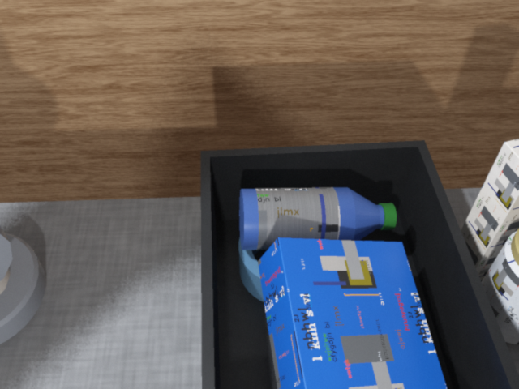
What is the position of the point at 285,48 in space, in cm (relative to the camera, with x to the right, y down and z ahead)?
(4.5, -25.5, 92.6)

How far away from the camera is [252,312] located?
602 mm

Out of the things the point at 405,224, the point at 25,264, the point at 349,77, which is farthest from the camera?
the point at 349,77

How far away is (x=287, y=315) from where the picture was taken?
0.475 metres

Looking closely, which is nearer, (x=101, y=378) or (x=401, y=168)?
(x=101, y=378)

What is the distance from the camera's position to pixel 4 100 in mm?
982

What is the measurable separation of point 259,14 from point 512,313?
23.36 inches

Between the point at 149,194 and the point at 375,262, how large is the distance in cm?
76.8

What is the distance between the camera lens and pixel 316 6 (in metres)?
0.869

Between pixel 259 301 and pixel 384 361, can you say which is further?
pixel 259 301

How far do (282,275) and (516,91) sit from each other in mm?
765

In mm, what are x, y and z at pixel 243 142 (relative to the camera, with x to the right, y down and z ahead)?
(-32, -108, 1092)

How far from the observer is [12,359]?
0.567 metres

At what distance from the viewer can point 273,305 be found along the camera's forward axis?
50.4 centimetres

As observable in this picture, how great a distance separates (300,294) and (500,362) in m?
0.176

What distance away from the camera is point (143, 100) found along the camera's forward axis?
997 mm

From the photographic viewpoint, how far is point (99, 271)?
64.0 cm

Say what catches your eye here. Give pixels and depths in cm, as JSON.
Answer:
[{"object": "bottle", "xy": [308, 215], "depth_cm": 55.2}]
